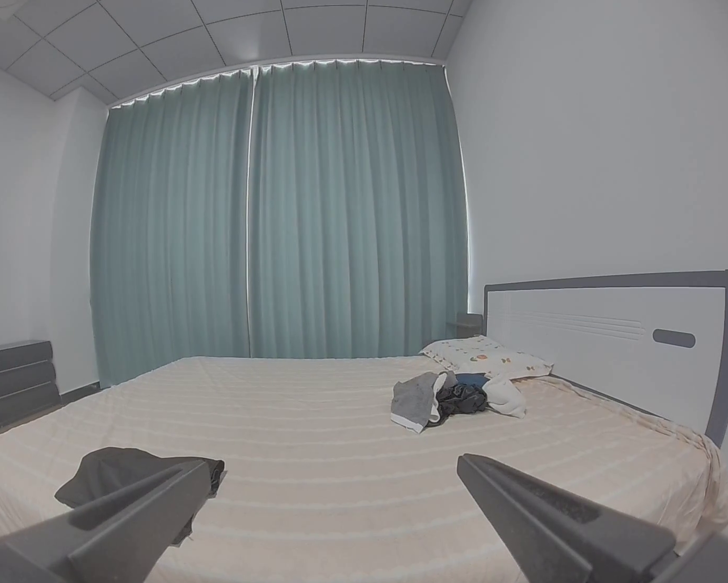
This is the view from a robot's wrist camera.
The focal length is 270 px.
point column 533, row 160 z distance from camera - 1.29 m.
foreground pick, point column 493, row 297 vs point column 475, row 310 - Point column 493, row 297.
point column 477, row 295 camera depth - 2.00 m.
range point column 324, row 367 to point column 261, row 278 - 0.94 m.
